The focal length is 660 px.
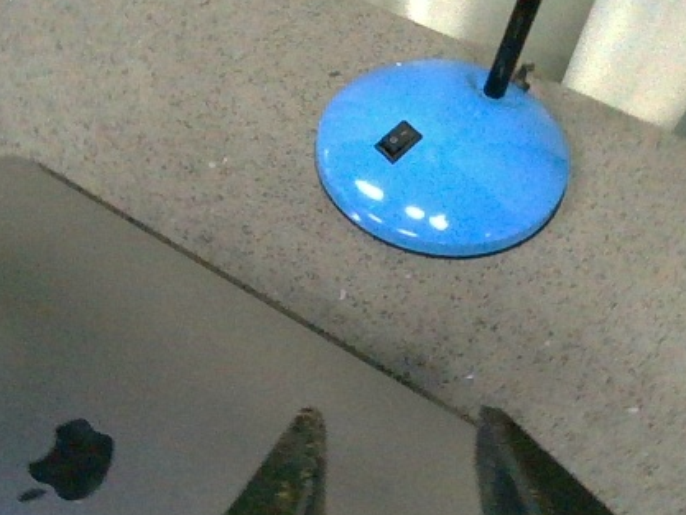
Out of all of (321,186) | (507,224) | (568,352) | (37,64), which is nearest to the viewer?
(568,352)

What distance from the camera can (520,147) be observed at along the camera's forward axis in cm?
35.1

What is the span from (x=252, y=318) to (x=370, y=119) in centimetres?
13.2

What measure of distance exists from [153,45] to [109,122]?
0.074 m

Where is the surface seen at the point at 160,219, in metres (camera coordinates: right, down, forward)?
(-0.096, -0.020, 0.343)

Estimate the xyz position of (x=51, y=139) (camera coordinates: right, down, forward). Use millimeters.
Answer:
(-167, -68, 373)

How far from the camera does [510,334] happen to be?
1.017 ft

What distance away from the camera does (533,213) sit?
1.113 feet

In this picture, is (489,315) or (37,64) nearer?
(489,315)

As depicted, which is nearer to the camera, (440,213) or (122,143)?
(440,213)

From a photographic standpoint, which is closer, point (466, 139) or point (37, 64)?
point (466, 139)

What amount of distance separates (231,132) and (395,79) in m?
0.099

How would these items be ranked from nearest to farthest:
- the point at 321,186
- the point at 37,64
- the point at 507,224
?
the point at 507,224, the point at 321,186, the point at 37,64

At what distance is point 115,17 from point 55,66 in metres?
0.059

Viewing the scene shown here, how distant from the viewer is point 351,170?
343 millimetres

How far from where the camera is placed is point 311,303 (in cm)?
31.6

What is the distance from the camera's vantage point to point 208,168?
1.195ft

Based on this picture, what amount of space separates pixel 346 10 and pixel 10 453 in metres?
0.344

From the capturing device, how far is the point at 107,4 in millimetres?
449

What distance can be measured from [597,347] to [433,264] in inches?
3.44

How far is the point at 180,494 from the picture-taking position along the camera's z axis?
251 mm

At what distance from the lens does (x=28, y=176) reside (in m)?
0.345

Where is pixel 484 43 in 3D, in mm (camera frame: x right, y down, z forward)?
(94, -143, 443)
